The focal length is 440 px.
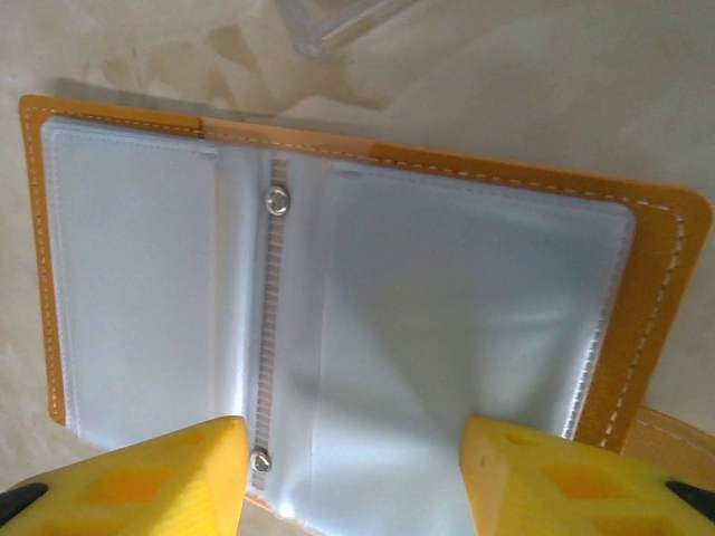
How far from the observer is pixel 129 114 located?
0.356ft

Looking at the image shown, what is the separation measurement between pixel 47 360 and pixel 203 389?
6.7cm

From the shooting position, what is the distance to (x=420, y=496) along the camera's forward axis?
9.7 centimetres

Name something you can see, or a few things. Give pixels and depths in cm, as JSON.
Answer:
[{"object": "table", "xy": [503, 67], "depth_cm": 7.9}, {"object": "open card holder", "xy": [447, 280], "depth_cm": 8.5}]

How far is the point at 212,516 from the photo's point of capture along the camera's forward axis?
0.236 feet

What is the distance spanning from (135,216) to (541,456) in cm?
10.4

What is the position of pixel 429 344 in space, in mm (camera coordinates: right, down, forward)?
(15, 14, 89)

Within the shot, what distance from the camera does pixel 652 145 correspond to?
0.073m

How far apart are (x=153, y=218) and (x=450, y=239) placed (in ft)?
0.238

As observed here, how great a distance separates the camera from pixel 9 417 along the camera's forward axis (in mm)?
176

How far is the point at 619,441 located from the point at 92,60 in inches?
6.02

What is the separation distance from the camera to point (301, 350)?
9.9 cm

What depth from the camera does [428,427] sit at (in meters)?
0.091

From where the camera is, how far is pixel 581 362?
0.262ft

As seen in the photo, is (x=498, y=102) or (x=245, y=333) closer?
(x=498, y=102)

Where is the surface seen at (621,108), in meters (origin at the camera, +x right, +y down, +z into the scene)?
(0.045, -0.028, 0.073)

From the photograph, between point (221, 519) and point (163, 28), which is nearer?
point (221, 519)
